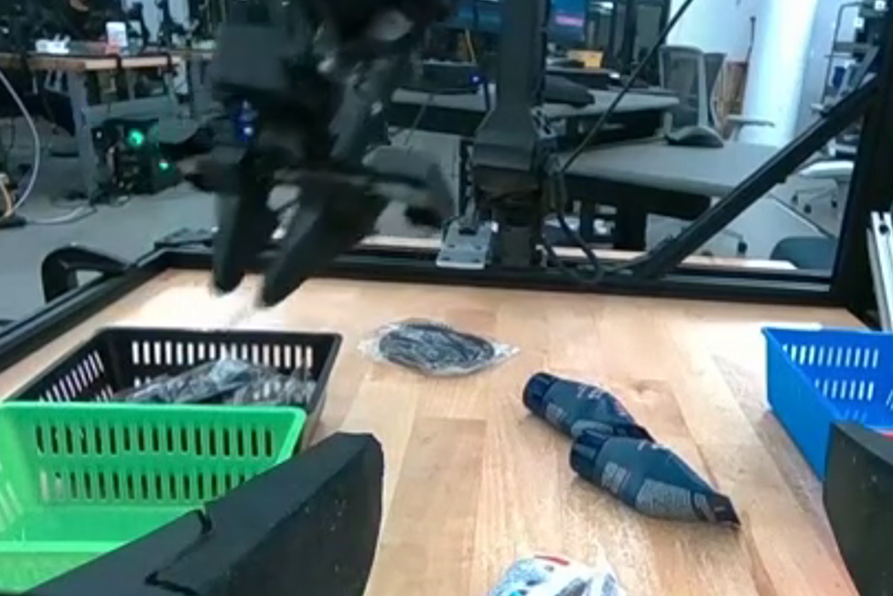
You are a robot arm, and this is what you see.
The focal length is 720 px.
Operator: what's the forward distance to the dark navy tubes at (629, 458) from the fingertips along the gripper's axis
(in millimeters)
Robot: Estimated 255 mm.
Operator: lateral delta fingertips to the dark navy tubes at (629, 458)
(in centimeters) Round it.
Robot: Roughly 4 cm right for the dark navy tubes at (629, 458).
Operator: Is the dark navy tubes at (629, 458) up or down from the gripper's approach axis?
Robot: In the tool frame, pointing straight at the dark navy tubes at (629, 458) requires the gripper to move down.
